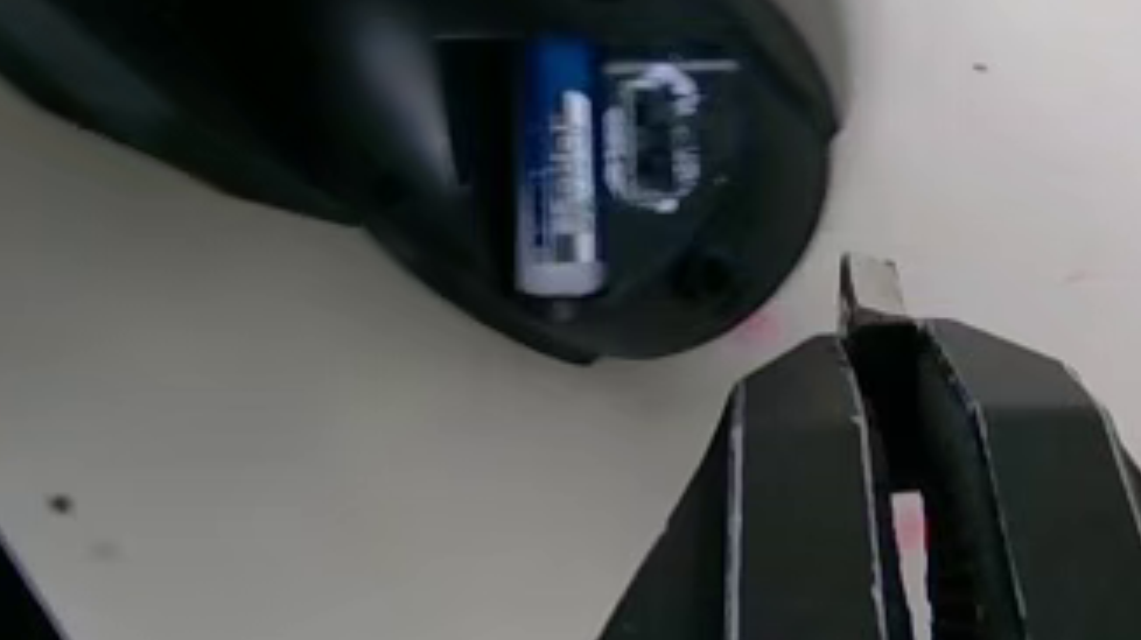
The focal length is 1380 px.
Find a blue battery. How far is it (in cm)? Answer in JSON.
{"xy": [558, 155], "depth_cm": 17.4}
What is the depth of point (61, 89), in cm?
16.7
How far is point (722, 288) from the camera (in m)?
0.182
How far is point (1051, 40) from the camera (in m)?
0.184
